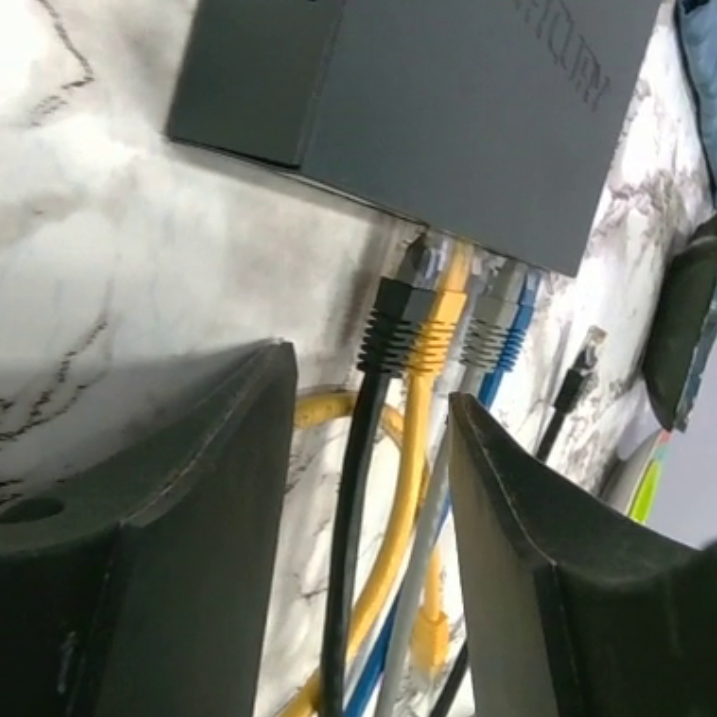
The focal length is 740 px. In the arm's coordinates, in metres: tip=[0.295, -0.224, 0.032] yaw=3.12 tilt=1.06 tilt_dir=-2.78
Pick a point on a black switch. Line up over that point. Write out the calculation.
Black switch: at (445, 42)
Going straight down, the gripper lands at: (293, 385)
Error right in the image ≈ 0.016 m
Error up in the image ≈ 0.069 m
Image right, in the arm's axes = (cos(yaw), sin(yaw)) = (cos(3.12), sin(3.12)) = (-1.000, 0.022)
Image up, in the arm's axes = (-sin(yaw), cos(yaw)) = (-0.022, -1.000)
Move = error right * image right + error up * image up = 0.016 * (-1.000, 0.022) + 0.069 * (-0.022, -1.000) = (-0.018, -0.069) m
Target = tip + move = (0.295, -0.224) + (-0.018, -0.069) = (0.277, -0.293) m
Length of the move = sqrt((-0.018)^2 + (-0.069)^2) = 0.071 m
Lined up before the move (within 0.02 m)? 0.071 >= 0.02, so no
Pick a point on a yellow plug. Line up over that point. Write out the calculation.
Yellow plug: at (443, 297)
Going straight down, the gripper lands at: (293, 385)
Error right in the image ≈ 0.038 m
Error up in the image ≈ 0.007 m
Image right, in the arm's axes = (cos(yaw), sin(yaw)) = (cos(3.12), sin(3.12)) = (-1.000, 0.022)
Image up, in the arm's axes = (-sin(yaw), cos(yaw)) = (-0.022, -1.000)
Move = error right * image right + error up * image up = 0.038 * (-1.000, 0.022) + 0.007 * (-0.022, -1.000) = (-0.038, -0.006) m
Target = tip + move = (0.295, -0.224) + (-0.038, -0.006) = (0.257, -0.230) m
Length of the move = sqrt((-0.038)^2 + (-0.006)^2) = 0.038 m
Lined up before the move (within 0.02 m)? 0.038 >= 0.02, so no
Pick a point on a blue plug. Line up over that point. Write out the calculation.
Blue plug: at (515, 337)
Going straight down, the gripper lands at: (293, 385)
Error right in the image ≈ 0.090 m
Error up in the image ≈ -0.032 m, after correcting for the viewing angle (in raw pixels, the point is above the landing spot)
Image right, in the arm's axes = (cos(yaw), sin(yaw)) = (cos(3.12), sin(3.12)) = (-1.000, 0.022)
Image up, in the arm's axes = (-sin(yaw), cos(yaw)) = (-0.022, -1.000)
Move = error right * image right + error up * image up = 0.090 * (-1.000, 0.022) + (-0.032) * (-0.022, -1.000) = (-0.089, 0.034) m
Target = tip + move = (0.295, -0.224) + (-0.089, 0.034) = (0.206, -0.190) m
Length of the move = sqrt((-0.089)^2 + 0.034^2) = 0.095 m
Lined up before the move (within 0.02 m)? 0.095 >= 0.02, so no
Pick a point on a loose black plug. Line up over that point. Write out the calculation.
Loose black plug: at (587, 350)
Going straight down, the gripper lands at: (293, 385)
Error right in the image ≈ 0.224 m
Error up in the image ≈ -0.118 m, after correcting for the viewing angle (in raw pixels, the point is above the landing spot)
Image right, in the arm's axes = (cos(yaw), sin(yaw)) = (cos(3.12), sin(3.12)) = (-1.000, 0.022)
Image up, in the arm's axes = (-sin(yaw), cos(yaw)) = (-0.022, -1.000)
Move = error right * image right + error up * image up = 0.224 * (-1.000, 0.022) + (-0.118) * (-0.022, -1.000) = (-0.221, 0.123) m
Target = tip + move = (0.295, -0.224) + (-0.221, 0.123) = (0.074, -0.101) m
Length of the move = sqrt((-0.221)^2 + 0.123^2) = 0.253 m
Lined up before the move (within 0.02 m)? 0.253 >= 0.02, so no
